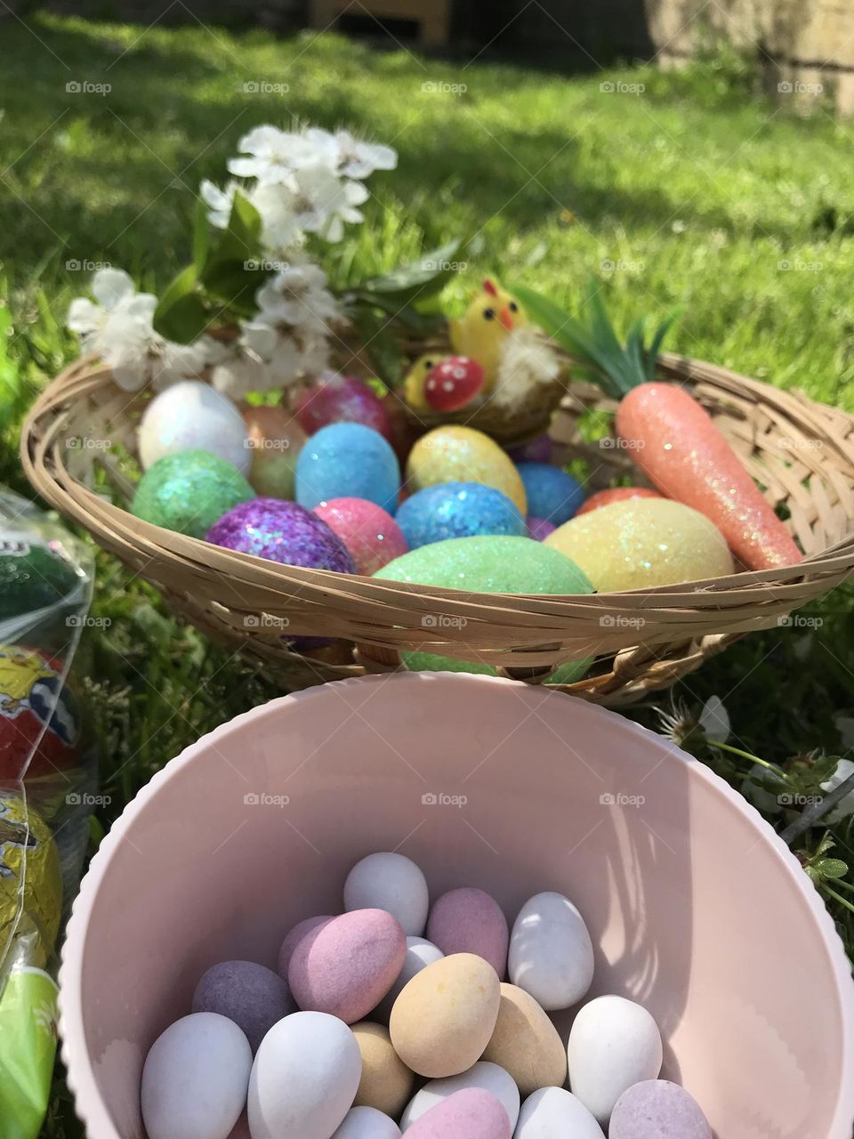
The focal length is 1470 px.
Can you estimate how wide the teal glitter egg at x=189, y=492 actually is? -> 3.4cm
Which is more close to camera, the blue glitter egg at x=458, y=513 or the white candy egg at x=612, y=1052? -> the white candy egg
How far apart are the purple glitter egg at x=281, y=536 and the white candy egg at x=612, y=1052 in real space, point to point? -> 15.8cm
